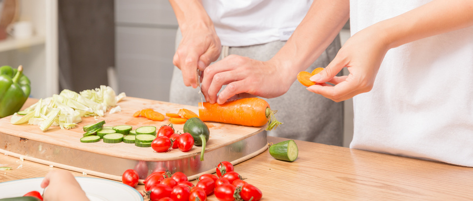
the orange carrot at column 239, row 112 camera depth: 110.1 centimeters
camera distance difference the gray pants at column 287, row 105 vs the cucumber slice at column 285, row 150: 34.4 centimeters
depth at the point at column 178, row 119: 111.8 centimeters
